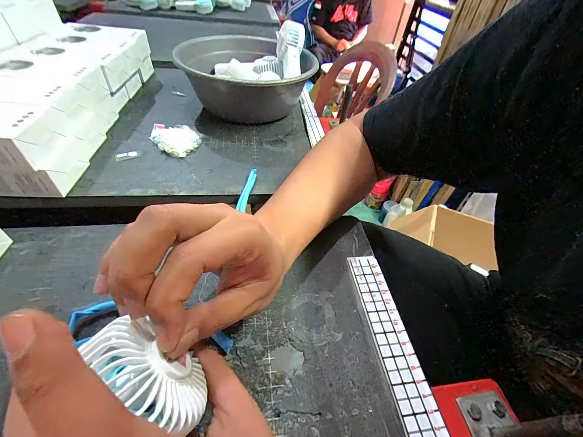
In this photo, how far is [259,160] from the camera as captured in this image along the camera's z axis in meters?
0.407

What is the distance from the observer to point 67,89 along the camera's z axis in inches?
13.41

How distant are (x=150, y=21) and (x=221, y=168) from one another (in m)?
1.085

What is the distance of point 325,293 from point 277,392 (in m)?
0.094

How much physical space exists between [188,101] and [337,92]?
69.42 inches

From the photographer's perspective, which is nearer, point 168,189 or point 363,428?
point 363,428

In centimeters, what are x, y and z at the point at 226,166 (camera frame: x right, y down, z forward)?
(-9.4, -7.5, 38.7)

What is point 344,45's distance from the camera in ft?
7.137

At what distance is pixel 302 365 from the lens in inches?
8.52

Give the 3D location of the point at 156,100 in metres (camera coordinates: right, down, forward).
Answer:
(-0.260, -0.229, 0.515)

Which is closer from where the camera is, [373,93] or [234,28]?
[373,93]

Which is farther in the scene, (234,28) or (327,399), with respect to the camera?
(234,28)

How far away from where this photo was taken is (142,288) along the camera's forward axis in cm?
12.3

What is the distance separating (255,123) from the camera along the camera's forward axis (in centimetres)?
48.7

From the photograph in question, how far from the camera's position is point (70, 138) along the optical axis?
0.329 m

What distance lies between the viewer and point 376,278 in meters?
0.279

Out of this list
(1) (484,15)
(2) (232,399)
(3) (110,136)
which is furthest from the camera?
(1) (484,15)

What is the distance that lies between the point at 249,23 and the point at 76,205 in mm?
1089

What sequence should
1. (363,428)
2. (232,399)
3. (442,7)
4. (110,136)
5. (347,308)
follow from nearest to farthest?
(232,399)
(363,428)
(347,308)
(110,136)
(442,7)

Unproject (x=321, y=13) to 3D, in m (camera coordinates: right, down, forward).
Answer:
(0.239, -1.614, 2.100)

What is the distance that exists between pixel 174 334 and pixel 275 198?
0.179 metres

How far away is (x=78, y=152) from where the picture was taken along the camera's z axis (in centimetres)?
34.4

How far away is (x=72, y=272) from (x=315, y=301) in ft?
0.765
